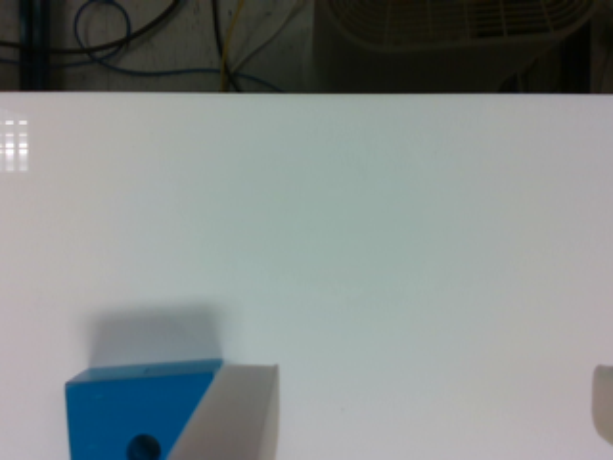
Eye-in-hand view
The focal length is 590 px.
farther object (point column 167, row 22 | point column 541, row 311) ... Point column 167, row 22.
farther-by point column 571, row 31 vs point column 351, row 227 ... 22 inches.
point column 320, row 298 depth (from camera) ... 12 inches.
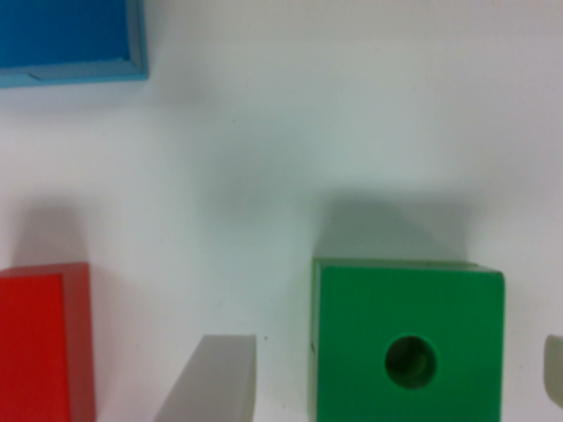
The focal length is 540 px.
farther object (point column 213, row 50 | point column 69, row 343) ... Point column 213, row 50.
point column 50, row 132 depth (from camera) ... 7 inches.
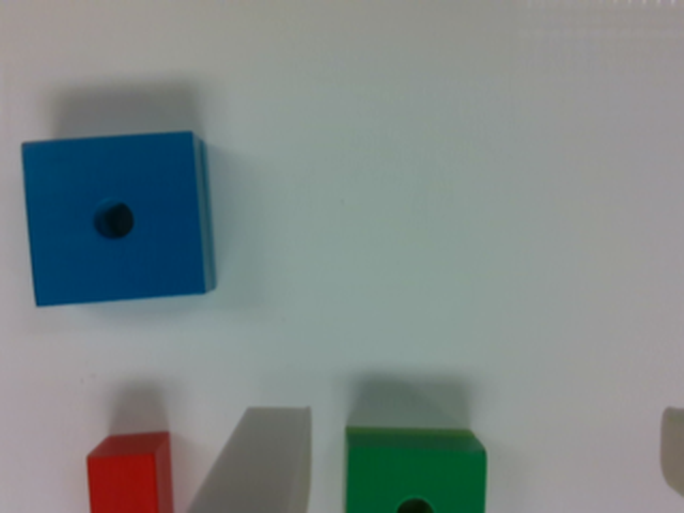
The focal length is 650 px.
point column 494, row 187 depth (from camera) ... 12 inches.
